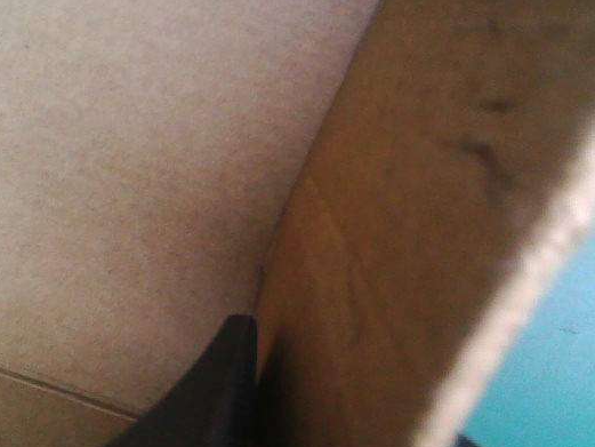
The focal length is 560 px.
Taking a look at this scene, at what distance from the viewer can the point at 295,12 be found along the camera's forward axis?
0.142m

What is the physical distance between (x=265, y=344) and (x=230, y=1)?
8.5 cm

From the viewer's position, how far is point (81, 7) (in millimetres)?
142

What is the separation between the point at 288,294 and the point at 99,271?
7.3 centimetres

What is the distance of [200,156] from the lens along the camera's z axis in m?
0.155

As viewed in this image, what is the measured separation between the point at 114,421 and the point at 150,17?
0.123 meters

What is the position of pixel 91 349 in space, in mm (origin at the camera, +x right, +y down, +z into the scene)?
(-64, 39, 176)

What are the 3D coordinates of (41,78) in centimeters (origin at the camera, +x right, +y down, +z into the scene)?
(-6.8, -3.8, 14.8)

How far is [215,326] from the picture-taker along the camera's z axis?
0.173 meters

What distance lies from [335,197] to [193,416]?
2.01 inches

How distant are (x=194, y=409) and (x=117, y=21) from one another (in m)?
0.104

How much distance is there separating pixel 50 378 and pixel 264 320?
85 millimetres

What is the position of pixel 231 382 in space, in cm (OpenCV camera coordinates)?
(-1.1, 2.5, 9.0)

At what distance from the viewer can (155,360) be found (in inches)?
6.97

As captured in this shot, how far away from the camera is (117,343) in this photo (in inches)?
6.89

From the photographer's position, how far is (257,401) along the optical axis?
117 millimetres

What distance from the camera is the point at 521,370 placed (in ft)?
0.596

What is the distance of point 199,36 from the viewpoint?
144mm
